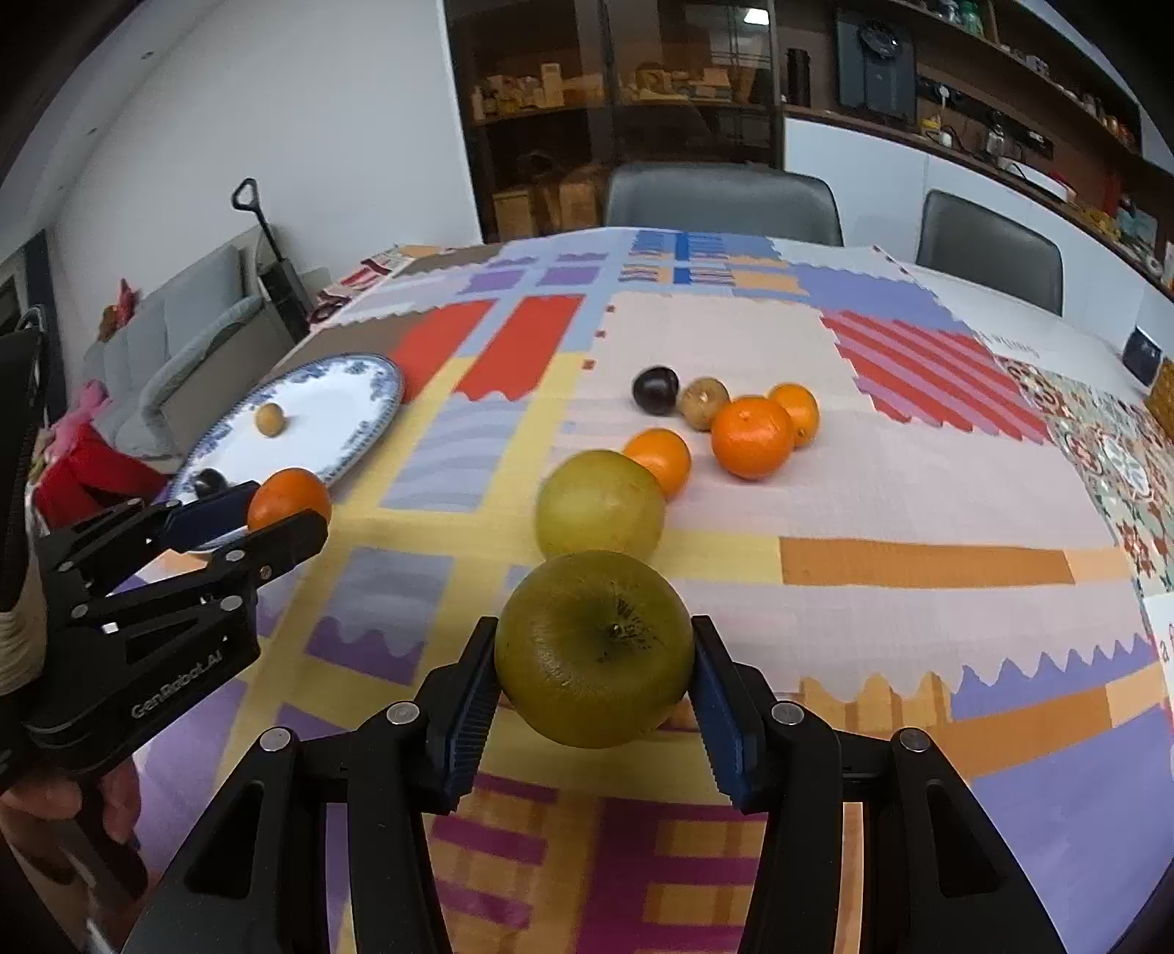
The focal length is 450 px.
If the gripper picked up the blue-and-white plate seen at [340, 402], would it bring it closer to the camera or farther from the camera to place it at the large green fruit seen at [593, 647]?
Closer

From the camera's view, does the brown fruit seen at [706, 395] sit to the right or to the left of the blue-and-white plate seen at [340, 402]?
Right

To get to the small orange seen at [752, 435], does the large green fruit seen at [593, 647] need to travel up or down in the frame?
Up

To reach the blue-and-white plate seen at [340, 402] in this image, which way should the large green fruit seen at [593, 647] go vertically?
Up

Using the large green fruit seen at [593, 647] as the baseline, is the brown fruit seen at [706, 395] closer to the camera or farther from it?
Farther

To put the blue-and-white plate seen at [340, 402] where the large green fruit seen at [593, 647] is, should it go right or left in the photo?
Right

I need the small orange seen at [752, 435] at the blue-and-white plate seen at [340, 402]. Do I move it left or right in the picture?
Left

